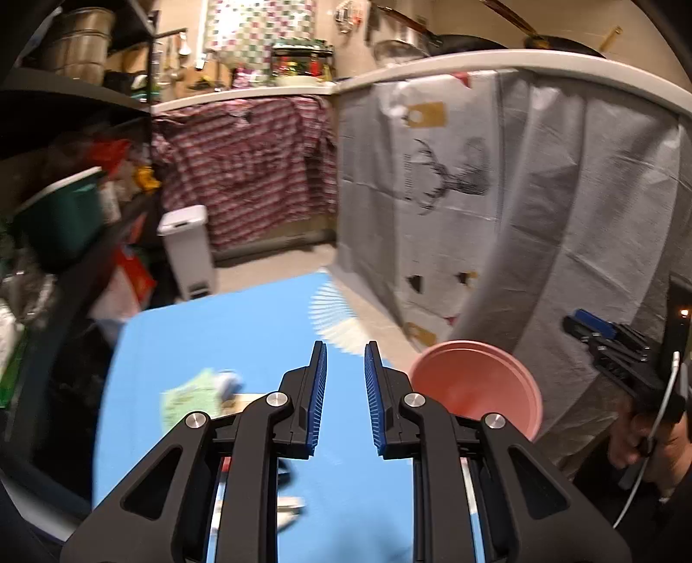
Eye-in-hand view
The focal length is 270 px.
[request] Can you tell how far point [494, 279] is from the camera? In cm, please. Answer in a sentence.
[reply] The depth is 44.8 centimeters.
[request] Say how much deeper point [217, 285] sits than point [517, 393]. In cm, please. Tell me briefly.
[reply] Something like 71.2 centimeters.
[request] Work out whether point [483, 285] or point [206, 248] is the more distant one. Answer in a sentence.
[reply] That's point [206, 248].
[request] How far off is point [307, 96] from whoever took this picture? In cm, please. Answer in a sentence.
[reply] The depth is 97.9 centimeters.
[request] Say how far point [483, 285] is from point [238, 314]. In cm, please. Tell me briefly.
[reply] Estimated: 47.0 centimeters.
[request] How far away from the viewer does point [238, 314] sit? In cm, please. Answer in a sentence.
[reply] The camera is 46.8 centimeters from point [238, 314].
